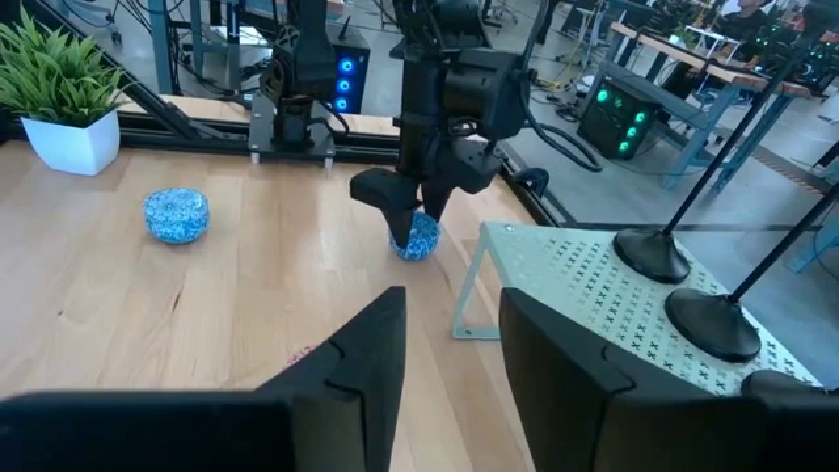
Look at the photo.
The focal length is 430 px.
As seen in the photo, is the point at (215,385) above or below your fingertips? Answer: below
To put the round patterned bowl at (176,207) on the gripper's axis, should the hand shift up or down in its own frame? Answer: down
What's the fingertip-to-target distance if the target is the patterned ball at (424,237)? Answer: 39.8 cm
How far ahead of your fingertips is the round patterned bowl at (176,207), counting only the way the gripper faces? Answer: 33.2 cm
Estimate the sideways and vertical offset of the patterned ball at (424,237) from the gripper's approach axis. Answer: left: 0.4 cm and down: 12.8 cm
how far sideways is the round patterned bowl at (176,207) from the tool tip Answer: left: 26.6 cm
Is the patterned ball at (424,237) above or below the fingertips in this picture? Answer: above
